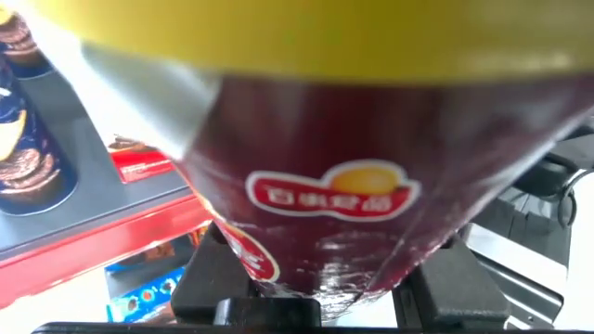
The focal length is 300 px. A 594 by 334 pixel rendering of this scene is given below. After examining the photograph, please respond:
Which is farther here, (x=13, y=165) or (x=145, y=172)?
(x=145, y=172)

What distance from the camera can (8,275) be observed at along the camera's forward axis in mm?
233

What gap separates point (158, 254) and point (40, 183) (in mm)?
454

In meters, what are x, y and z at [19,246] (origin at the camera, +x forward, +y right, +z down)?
(0.238, -0.224, 0.060)

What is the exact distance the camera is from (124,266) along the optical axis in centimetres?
62.5

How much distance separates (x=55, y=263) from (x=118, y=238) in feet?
0.16

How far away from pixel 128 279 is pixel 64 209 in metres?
0.43

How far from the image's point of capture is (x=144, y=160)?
273mm

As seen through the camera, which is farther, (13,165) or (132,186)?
(132,186)

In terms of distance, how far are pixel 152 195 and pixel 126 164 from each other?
37mm

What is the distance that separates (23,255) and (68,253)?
0.094 ft

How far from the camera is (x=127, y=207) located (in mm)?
274

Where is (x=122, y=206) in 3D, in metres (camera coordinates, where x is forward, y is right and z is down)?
(0.272, -0.161, 0.032)

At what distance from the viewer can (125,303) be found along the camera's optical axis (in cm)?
50.6

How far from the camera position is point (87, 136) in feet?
1.00

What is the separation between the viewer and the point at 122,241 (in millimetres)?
273

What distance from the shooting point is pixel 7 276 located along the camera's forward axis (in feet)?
0.76

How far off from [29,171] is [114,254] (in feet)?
0.32

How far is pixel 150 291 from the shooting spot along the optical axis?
52.4 cm

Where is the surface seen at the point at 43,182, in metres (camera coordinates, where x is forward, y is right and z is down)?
(0.237, -0.205, 0.009)
